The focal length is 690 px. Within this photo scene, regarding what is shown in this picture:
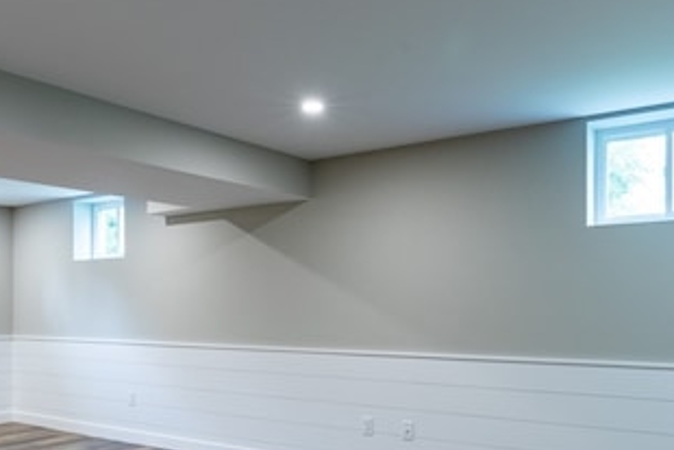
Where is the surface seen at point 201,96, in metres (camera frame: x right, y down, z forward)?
(-0.70, -0.65, 3.71)

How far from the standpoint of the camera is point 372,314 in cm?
478

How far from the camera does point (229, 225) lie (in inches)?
222

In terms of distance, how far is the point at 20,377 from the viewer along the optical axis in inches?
280

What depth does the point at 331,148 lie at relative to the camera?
4.84 m

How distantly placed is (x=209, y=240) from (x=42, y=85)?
2.40m

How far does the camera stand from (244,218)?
555 centimetres

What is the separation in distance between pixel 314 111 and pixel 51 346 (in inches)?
172

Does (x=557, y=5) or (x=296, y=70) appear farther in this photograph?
(x=296, y=70)

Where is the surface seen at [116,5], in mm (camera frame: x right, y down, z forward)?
(-803, -786, 2662)

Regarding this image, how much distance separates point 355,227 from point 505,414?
167 centimetres

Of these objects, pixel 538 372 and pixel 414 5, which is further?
pixel 538 372

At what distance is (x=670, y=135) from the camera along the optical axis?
389 cm

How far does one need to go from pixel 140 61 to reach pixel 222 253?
8.59 feet

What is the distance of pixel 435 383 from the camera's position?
14.6ft

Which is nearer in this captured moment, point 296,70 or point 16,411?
point 296,70

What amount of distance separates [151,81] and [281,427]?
2790mm

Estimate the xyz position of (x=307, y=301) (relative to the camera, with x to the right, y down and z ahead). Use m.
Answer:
(-0.22, 0.58, 5.11)

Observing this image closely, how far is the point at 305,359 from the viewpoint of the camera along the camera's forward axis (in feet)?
16.5

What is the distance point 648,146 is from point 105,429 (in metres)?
5.05

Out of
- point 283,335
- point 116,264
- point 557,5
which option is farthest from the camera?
point 116,264

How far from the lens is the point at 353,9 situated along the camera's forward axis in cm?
267

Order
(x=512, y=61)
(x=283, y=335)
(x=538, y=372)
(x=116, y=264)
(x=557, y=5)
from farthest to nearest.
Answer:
(x=116, y=264) > (x=283, y=335) > (x=538, y=372) > (x=512, y=61) > (x=557, y=5)
